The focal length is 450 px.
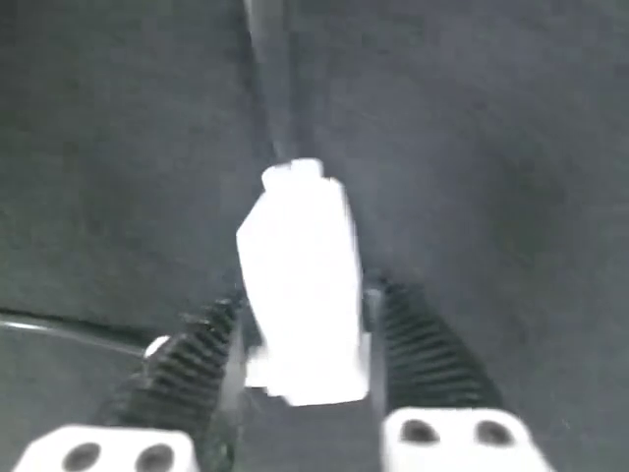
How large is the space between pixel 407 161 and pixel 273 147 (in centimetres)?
3.3

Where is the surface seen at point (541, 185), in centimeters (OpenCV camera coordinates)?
(5.8, -1.1, 11.3)

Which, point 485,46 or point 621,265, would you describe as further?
point 621,265

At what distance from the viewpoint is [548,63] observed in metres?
0.10

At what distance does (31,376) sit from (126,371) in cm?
3.2

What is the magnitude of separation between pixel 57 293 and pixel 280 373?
0.232 feet

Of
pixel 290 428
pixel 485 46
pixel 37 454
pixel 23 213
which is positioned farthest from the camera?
pixel 290 428

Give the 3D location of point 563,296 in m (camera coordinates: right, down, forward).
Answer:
(0.073, 0.019, 0.129)

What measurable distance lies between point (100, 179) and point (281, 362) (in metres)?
0.07

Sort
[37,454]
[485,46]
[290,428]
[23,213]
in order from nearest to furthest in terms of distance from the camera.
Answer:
[37,454] → [485,46] → [23,213] → [290,428]

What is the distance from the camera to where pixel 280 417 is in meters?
0.15

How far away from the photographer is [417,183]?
113mm

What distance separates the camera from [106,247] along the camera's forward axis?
0.12 meters

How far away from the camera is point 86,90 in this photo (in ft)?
0.34

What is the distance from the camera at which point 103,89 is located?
104mm

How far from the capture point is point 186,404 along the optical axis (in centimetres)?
8.4

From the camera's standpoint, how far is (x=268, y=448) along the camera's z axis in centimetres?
16.2

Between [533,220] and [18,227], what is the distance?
13.8 centimetres

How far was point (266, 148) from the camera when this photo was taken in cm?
11.0

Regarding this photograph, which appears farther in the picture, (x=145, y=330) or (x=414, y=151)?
(x=145, y=330)

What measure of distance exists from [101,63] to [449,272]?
103 mm

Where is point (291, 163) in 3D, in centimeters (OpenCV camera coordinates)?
(-0.4, -1.6, 11.1)

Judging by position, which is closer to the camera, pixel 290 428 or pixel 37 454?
pixel 37 454
